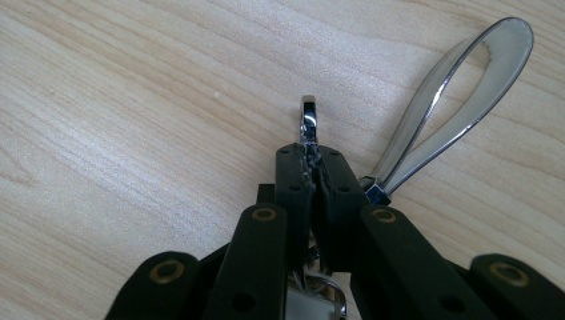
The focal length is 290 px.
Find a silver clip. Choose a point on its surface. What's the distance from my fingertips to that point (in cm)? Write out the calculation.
Where the fingertips would meet: pixel (304, 176), depth ≈ 11.2 cm
Silver clip: pixel (507, 38), depth ≈ 11.2 cm
Ahead = object depth - fingertip depth = 11.2 - 11.2 = 0.0 cm
Right of the fingertips ≈ 7.8 cm
Down from the fingertips ≈ -5.4 cm
Distance = √(ahead² + right² + down²) = √(0.0² + 7.8² + (-5.4)²) = 9.5 cm
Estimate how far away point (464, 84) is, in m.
0.113
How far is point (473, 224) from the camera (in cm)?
11.6
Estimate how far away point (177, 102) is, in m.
0.108
